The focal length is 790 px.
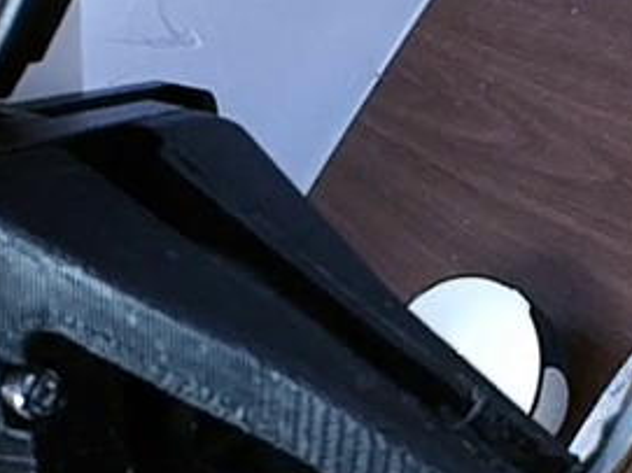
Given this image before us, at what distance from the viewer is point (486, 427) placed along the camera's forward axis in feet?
0.306

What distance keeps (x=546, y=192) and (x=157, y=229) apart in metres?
0.423

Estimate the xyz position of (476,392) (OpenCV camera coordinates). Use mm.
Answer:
(20, 19, 94)

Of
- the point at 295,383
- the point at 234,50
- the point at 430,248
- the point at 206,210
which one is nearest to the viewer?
the point at 295,383

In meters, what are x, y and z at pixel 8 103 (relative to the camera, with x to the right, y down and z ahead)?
(-0.050, -0.021, 0.121)

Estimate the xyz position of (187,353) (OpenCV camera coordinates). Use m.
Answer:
(-0.013, 0.012, 0.081)

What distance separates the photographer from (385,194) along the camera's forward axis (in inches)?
23.23

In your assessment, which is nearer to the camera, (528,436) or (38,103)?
(528,436)

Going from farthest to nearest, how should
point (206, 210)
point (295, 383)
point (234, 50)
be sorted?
1. point (234, 50)
2. point (206, 210)
3. point (295, 383)

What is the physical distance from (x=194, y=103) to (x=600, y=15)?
0.432 m

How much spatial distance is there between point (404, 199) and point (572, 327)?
0.598 ft

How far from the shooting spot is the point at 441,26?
24.42 inches

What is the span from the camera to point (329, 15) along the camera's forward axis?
647 millimetres

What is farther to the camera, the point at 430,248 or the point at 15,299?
the point at 430,248

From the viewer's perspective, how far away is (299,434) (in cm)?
8.1

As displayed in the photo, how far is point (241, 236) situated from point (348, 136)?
55.4 centimetres

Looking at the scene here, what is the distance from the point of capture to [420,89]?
60.8cm

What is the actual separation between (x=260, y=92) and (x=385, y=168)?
13.2cm

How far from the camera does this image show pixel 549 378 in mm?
376

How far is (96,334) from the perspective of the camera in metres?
0.083

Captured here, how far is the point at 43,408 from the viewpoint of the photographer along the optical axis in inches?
3.56

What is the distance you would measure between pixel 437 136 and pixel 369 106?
9.0 centimetres
